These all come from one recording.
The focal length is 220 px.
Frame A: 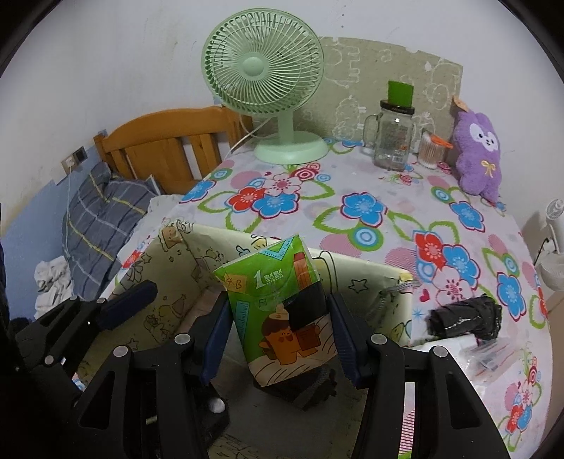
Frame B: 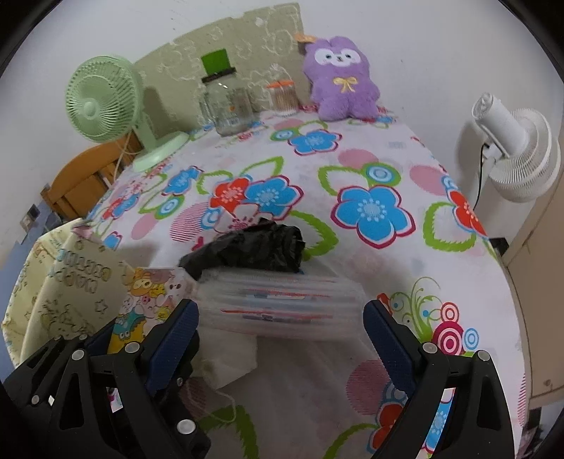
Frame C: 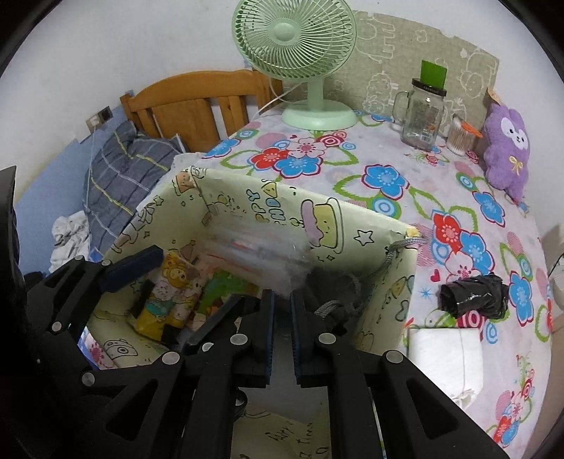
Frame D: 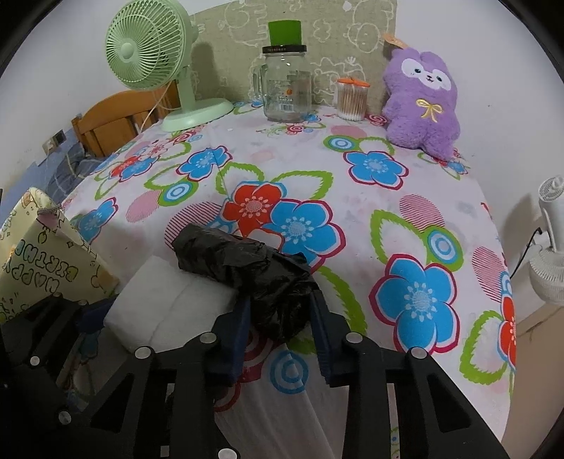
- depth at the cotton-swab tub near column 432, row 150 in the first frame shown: 373 mm
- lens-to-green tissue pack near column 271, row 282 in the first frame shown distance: 112 mm
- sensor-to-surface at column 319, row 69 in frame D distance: 347 mm
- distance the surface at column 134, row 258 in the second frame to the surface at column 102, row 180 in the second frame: 767 mm
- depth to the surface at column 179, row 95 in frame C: 641 mm
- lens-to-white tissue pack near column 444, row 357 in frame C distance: 121 mm
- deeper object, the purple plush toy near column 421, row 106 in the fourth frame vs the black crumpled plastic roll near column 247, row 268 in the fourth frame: the purple plush toy
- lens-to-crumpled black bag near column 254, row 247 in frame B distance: 155 mm
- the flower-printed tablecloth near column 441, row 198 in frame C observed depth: 265 mm
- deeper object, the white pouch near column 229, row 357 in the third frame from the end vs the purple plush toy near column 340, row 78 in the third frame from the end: the purple plush toy
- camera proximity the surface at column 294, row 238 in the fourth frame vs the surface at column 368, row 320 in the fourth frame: the surface at column 368, row 320 in the fourth frame
